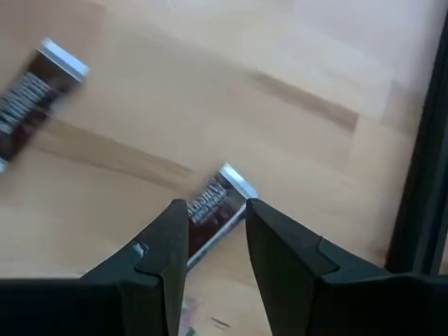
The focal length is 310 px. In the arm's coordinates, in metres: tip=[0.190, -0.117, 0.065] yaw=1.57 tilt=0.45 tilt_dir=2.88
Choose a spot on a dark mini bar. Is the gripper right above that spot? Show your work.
Dark mini bar: pixel (212, 214)
Where the gripper would land: (196, 202)
Gap right in the image ~ 0.009 m
Gap up in the image ~ -0.007 m
Image right, in the arm's axes = (cos(yaw), sin(yaw)) = (cos(1.57), sin(1.57)) = (0.001, 1.000)
Image up, in the arm's axes = (-sin(yaw), cos(yaw)) = (-1.000, 0.001)
Move = gap right * image right + gap up * image up = 0.009 * (0.001, 1.000) + (-0.007) * (-1.000, 0.001) = (0.007, 0.009) m
New position = tip + move = (0.190, -0.117) + (0.007, 0.009) = (0.197, -0.108) m
Length of the move = sqrt(0.007**2 + 0.009**2) = 0.011 m
Lined up (within 0.02 m)? 0.011 < 0.02, so yes
